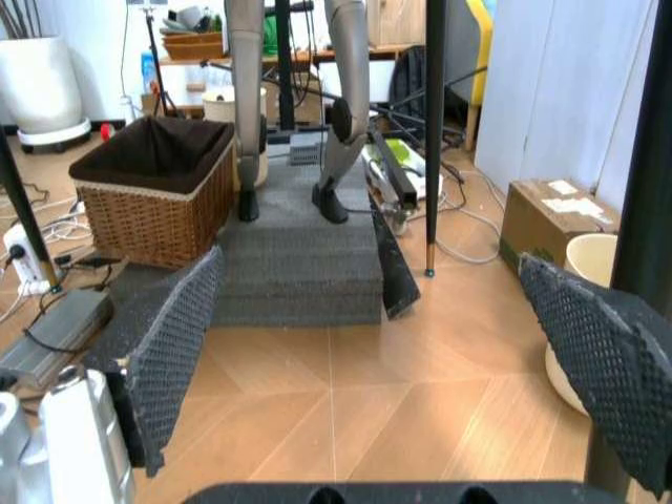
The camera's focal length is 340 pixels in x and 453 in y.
Depth reading at the wicker basket at column 154, row 194 in millimeters? 932
The dark foam block at column 299, row 261 — depth in millimeters? 1063
From the camera's point of view, is pixel column 257, row 275 more than 2000 mm away? Answer yes or no. no
Is the camera closer to pixel column 435, row 55 than to pixel column 482, row 184? Answer yes or no. yes
How far does the camera sit from pixel column 443, row 249 in millimeters? 1314
How far is pixel column 315, row 360 from where the picture was taken in millimeters? 930
